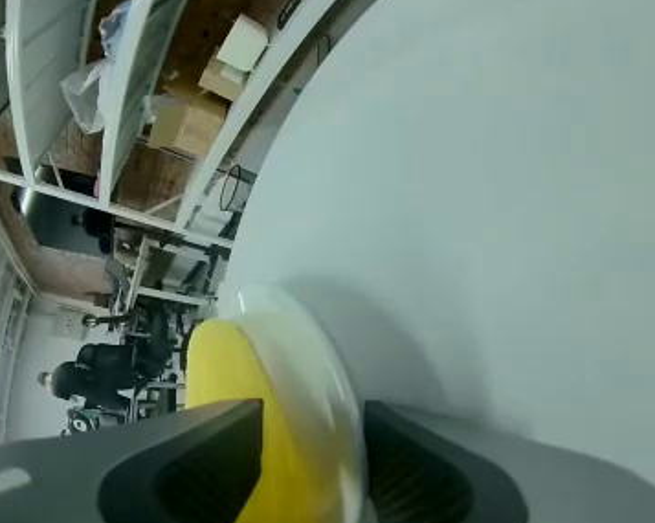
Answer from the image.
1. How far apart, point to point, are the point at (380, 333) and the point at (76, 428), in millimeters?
around 3044 mm
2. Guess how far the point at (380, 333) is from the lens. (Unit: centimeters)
around 11.6 cm
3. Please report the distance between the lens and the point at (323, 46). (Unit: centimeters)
around 108.4 cm
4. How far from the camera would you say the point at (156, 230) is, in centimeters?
around 200.3 cm
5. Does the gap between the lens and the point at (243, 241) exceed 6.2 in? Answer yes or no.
yes
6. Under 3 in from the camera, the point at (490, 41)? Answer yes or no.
no
